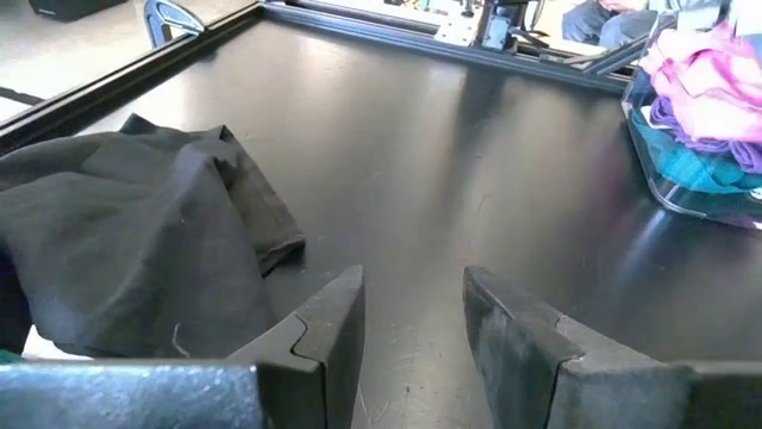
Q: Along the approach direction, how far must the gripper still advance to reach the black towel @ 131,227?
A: 12 cm.
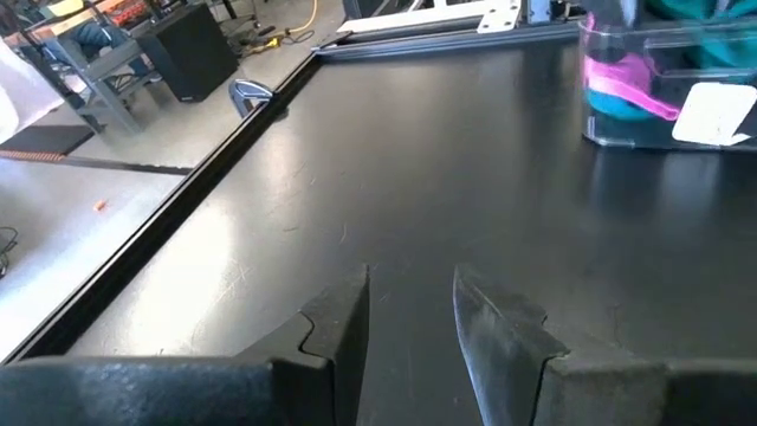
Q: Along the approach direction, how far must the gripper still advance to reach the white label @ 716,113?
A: 20 cm.
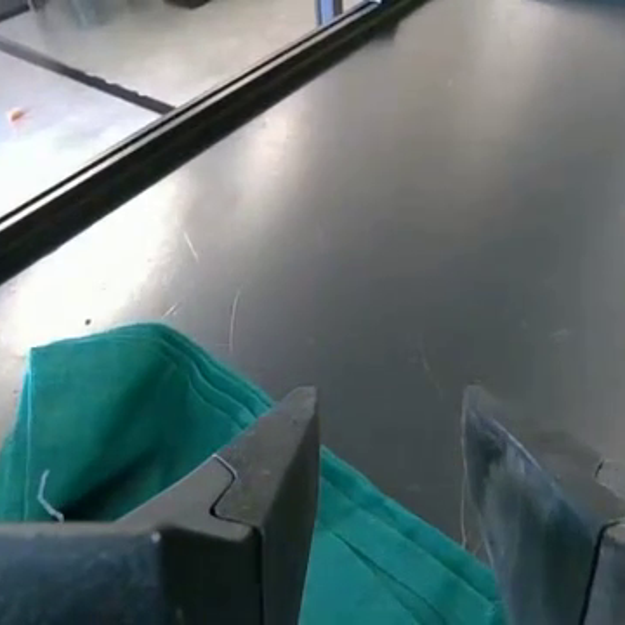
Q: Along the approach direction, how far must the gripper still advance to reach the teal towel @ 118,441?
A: 9 cm.
